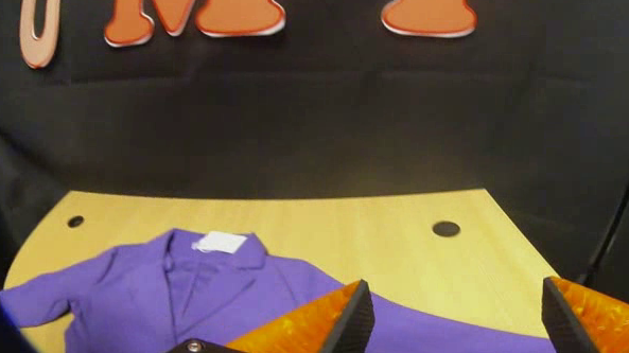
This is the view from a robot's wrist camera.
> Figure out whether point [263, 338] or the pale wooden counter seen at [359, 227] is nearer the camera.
Point [263, 338]
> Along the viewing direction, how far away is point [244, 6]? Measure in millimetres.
About 467 mm
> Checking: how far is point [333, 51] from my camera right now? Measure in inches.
About 20 in
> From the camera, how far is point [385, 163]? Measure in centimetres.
About 67 cm
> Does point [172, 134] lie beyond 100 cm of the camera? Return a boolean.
False
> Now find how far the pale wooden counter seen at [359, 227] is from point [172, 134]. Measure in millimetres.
About 420 mm
